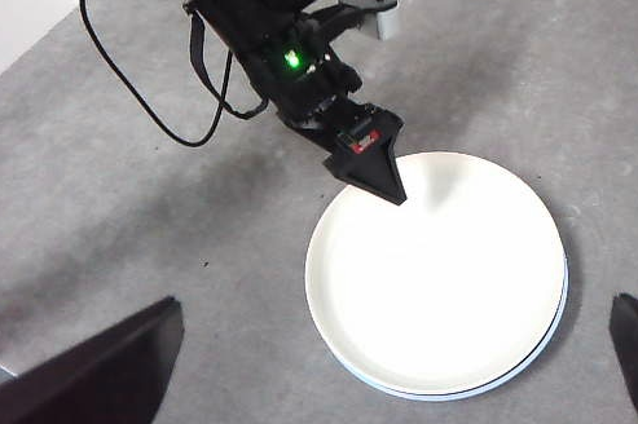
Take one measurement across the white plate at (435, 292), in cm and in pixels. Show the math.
Physical size ≈ 19.9 cm
Edge pixels: (325, 339), (550, 216)
Size in the image = sqrt((550 - 325)^2 + (339 - 216)^2) = 256 px
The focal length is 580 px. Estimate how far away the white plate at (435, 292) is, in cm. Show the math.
Depth = focal length * physical size / size in the image = 580 * 19.9 / 256 = 45.1 cm
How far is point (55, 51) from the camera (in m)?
0.802
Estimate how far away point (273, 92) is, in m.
0.385
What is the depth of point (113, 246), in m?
0.570
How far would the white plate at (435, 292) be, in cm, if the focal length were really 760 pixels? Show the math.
Depth = focal length * physical size / size in the image = 760 * 19.9 / 256 = 59.1 cm
